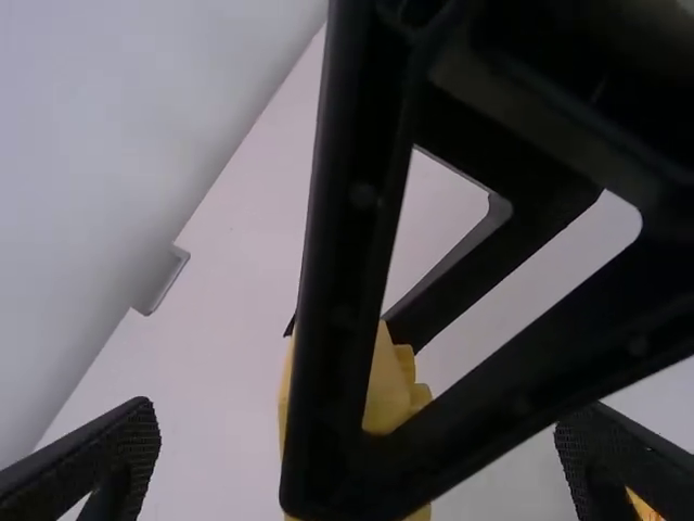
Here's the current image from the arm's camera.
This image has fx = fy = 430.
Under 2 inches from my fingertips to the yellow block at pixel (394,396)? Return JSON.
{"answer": true}
